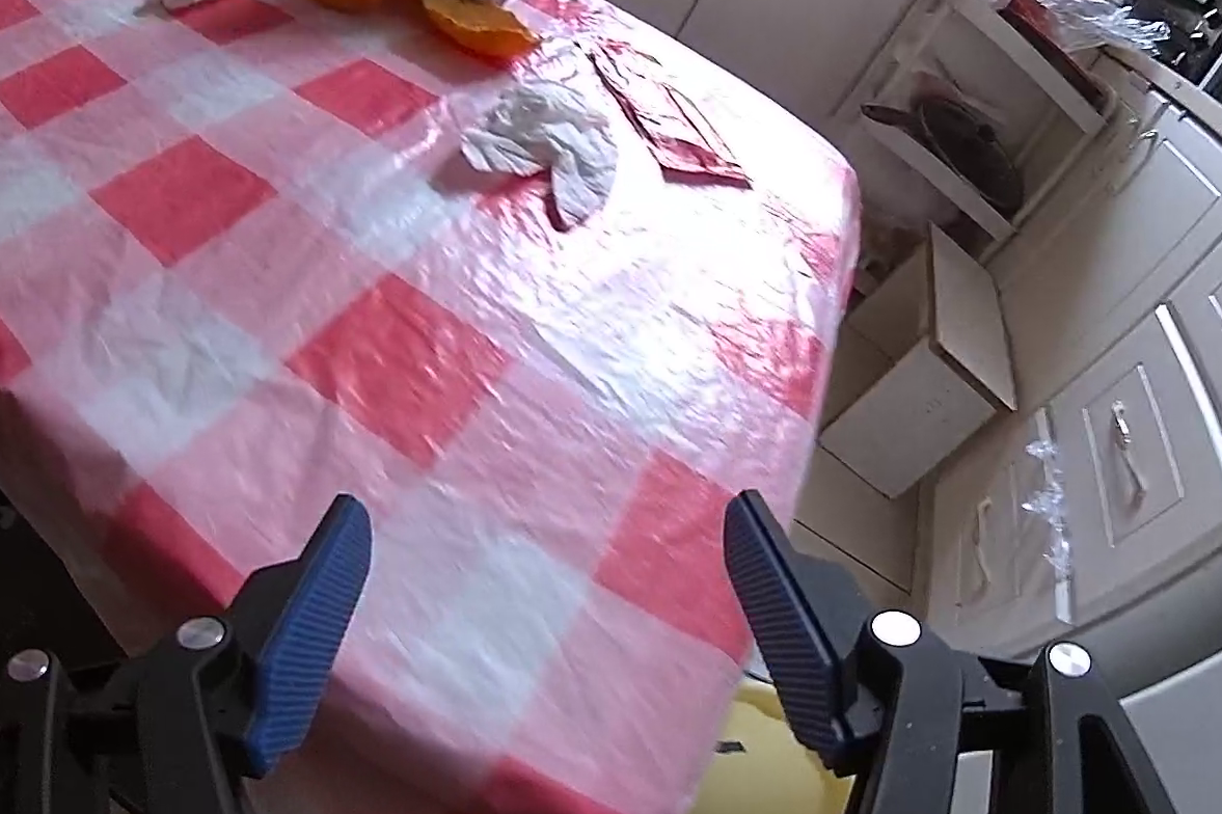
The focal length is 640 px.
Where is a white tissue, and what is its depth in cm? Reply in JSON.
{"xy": [548, 138], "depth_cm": 30.3}
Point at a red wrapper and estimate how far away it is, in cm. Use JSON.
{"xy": [672, 116], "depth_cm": 38.7}
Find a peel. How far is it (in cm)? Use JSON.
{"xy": [477, 28], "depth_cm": 33.3}
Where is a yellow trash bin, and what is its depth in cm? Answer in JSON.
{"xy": [765, 783], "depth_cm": 38.6}
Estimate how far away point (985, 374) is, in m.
0.75
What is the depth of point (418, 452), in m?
0.18
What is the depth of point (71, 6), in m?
0.25
